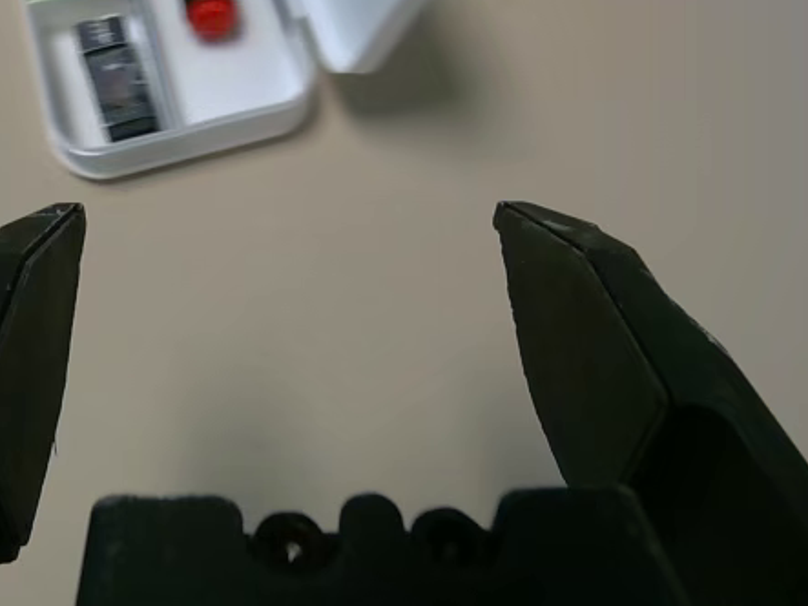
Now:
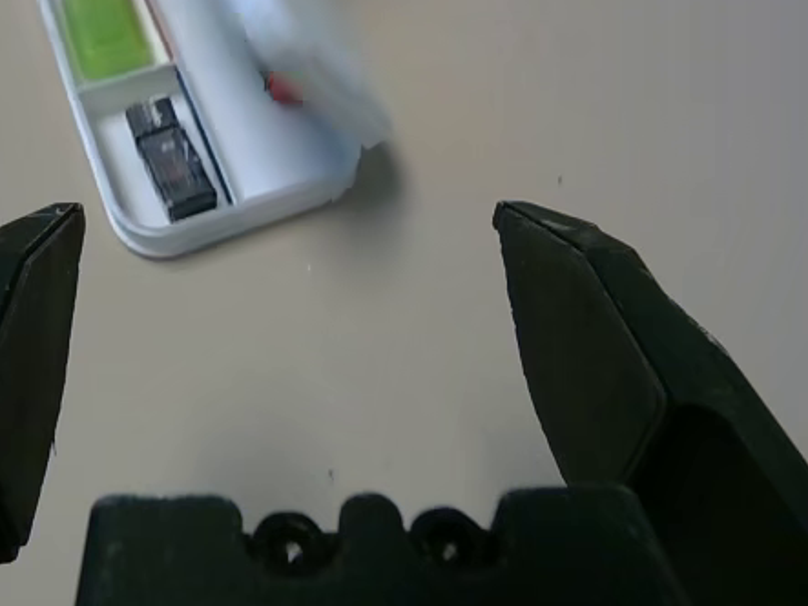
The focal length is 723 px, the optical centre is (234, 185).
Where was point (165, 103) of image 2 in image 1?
[118, 21]
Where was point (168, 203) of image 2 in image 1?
[109, 123]
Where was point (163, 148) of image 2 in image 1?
[110, 67]
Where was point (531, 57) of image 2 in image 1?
[502, 0]
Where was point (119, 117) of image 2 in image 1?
[68, 33]
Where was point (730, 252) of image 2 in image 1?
[674, 212]
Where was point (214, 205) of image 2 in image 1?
[159, 128]
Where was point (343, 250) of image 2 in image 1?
[288, 184]
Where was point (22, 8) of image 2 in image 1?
out of view
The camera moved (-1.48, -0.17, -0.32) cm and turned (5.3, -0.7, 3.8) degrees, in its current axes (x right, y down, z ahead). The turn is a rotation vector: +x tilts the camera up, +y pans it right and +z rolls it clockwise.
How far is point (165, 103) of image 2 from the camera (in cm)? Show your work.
In image 1: (118, 21)
Lens distortion: small
Without the rotation = (118, 21) rotated by (-5.3, 0.7, -3.8) degrees = (121, 98)
Disparity in x = 121 - 165 = -44 px
Pixels from centre = 121 - 234 = -113 px
Depth = (focal length * move right - pixels from centre * move ahead) / disparity = (723 * (-1.48) - (-113) * (-0.32)) / (-44) = (-1070.04 - 36.16) / (-44) = -1106.2 / (-44) = 25.1 cm
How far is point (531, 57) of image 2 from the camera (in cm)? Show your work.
In image 1: (502, 0)
Lens distortion: small
Without the rotation = (502, 0) rotated by (-5.3, 0.7, -3.8) degrees = (496, 52)
Disparity in x = 496 - 531 = -35 px
Pixels from centre = 496 - 234 = 262 px
Depth = (focal length * move right - pixels from centre * move ahead) / disparity = (723 * (-1.48) - 262 * (-0.32)) / (-35) = (-1070.04 - (-83.84)) / (-35) = -986.2 / (-35) = 28.2 cm
